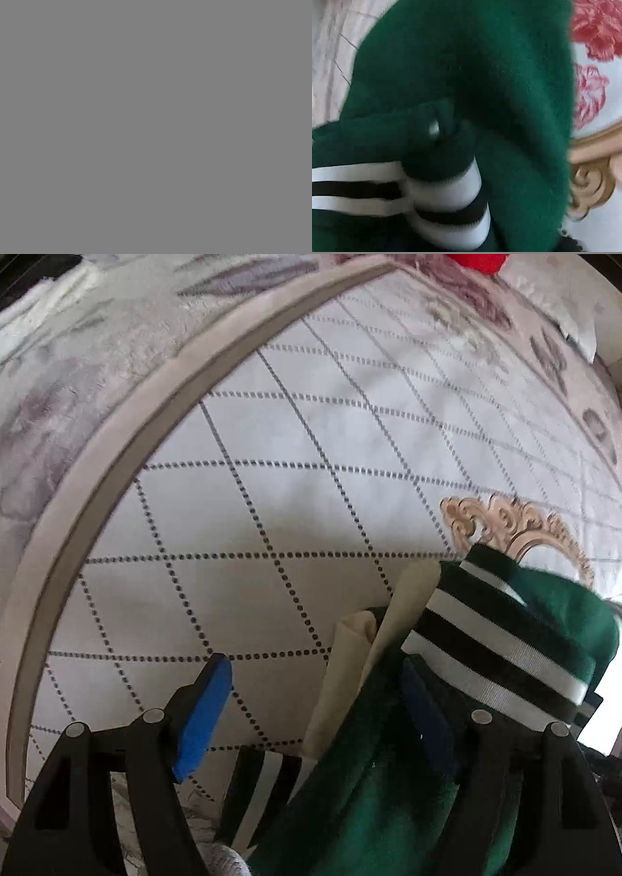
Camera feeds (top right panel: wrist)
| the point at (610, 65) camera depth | 12.1 cm. |
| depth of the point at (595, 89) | 12.9 cm. |
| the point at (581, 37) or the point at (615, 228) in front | The point at (615, 228). |
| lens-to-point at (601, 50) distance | 12.5 cm. |
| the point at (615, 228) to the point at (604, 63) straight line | 12.1 cm. |
